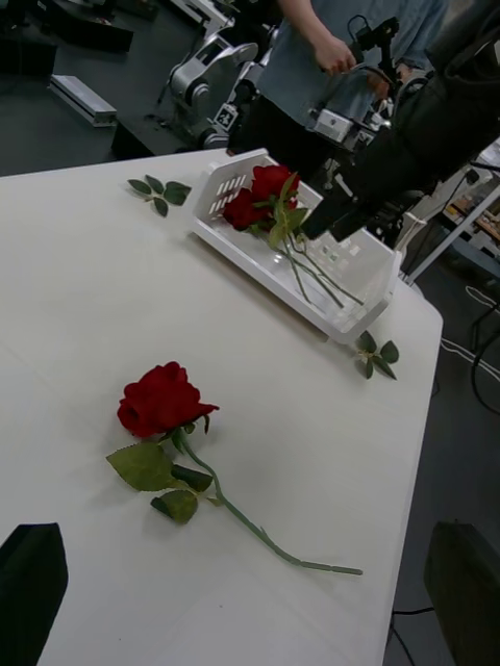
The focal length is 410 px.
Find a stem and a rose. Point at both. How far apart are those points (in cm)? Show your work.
Stem: at (259, 533), depth ≈ 41.1 cm
Rose: at (161, 399), depth ≈ 39.5 cm
Difference across the image ≈ 16.8 cm
Depth difference = 41.1 - 39.5 = 1.6 cm
Straight-line distance = √(difference across the image² + depth difference²) = √(16.8² + 1.6²) = 16.9 cm
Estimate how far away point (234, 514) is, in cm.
41.1
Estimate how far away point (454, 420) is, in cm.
231.9
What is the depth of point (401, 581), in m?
1.452
